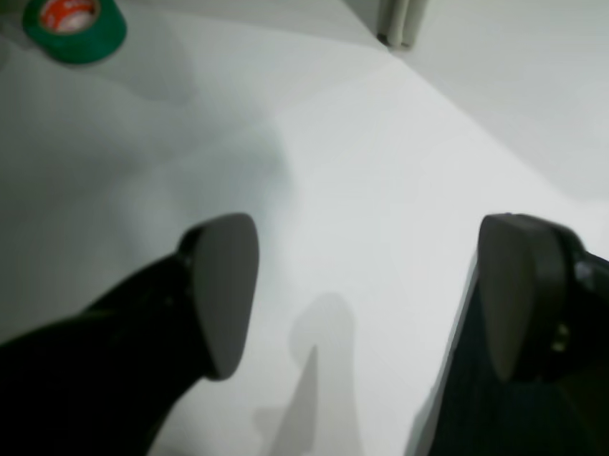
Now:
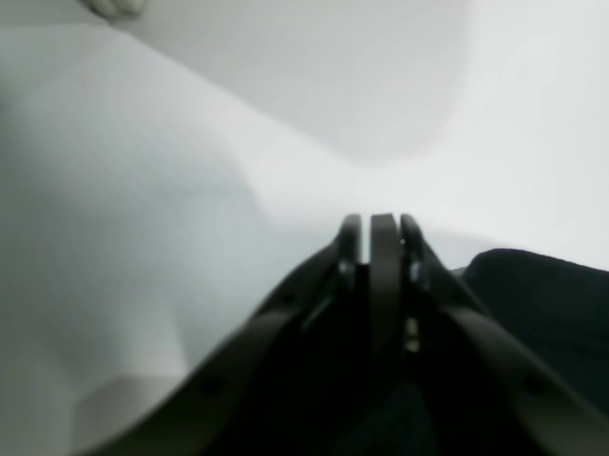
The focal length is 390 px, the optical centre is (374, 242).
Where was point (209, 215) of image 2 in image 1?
[452, 217]
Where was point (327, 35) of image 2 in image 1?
[562, 94]
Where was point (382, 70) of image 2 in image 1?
[606, 132]
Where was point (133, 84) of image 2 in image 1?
[403, 101]
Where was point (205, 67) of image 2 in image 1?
[461, 100]
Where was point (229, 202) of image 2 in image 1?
[469, 210]
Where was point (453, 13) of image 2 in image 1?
out of view
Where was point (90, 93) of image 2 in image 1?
[369, 101]
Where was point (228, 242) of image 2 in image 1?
[465, 242]
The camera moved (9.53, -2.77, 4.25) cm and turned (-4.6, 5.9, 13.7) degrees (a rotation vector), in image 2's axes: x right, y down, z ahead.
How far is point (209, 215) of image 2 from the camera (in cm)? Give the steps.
In image 1: (452, 217)
Lens distortion: small
With the camera's turn undone = (452, 217) rotated by (4.6, -5.9, -13.7) degrees = (400, 173)
Shift in x = 400 − 209 = 191 px
Pixels from centre = 400 − 374 = 26 px
Depth = (focal length × move right − pixels from centre × move ahead) ÷ shift = (390 × 9.53 − 26 × 4.25) ÷ 191 = (3716.7 − 110.5) ÷ 191 = 3606.2 ÷ 191 = 18.9 cm
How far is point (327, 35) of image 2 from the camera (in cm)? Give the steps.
In image 1: (562, 94)
Lens distortion: small
With the camera's turn undone = (562, 94) rotated by (4.6, -5.9, -13.7) degrees = (478, 28)
Shift in x = 478 − 327 = 151 px
Pixels from centre = 478 − 374 = 104 px
Depth = (focal length × move right − pixels from centre × move ahead) ÷ shift = (390 × 9.53 − 104 × 4.25) ÷ 151 = (3716.7 − 442) ÷ 151 = 3274.7 ÷ 151 = 21.7 cm
